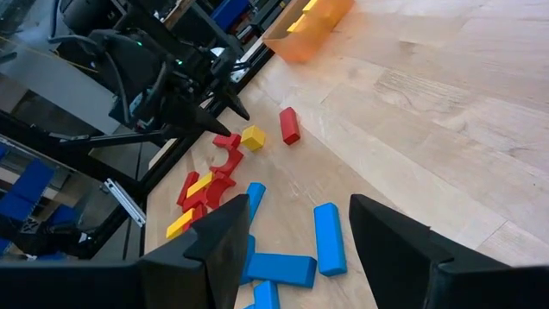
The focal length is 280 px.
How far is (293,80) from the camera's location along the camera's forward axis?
1.857 ft

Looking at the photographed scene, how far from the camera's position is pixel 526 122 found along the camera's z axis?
0.781 feet

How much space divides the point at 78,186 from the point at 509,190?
195.50 inches

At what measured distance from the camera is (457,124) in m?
0.279

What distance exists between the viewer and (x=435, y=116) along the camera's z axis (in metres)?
0.302

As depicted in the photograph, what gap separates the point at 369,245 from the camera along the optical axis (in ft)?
0.287

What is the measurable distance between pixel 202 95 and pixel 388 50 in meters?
0.293

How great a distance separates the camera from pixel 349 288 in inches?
10.31

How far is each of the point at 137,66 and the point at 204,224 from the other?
32.0 cm

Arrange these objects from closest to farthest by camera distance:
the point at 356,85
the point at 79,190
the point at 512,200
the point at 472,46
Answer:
the point at 512,200
the point at 472,46
the point at 356,85
the point at 79,190

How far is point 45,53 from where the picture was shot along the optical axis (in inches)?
163.18

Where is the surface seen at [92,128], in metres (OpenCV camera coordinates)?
(-3.107, -0.449, 4.731)

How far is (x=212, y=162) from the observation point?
0.607 meters

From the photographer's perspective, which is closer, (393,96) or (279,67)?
(393,96)

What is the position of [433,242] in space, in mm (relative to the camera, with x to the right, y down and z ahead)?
(38, 21, 66)

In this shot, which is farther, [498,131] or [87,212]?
[87,212]

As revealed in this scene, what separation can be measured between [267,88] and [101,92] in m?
4.945

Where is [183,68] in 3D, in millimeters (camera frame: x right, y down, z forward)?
(-138, -130, 420)

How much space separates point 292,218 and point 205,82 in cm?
24.6

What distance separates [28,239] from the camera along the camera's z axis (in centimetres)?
70.1

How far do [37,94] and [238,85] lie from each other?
16.749 feet

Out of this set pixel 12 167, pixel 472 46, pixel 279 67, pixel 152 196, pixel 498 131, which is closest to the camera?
pixel 498 131

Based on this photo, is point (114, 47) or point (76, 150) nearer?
point (114, 47)
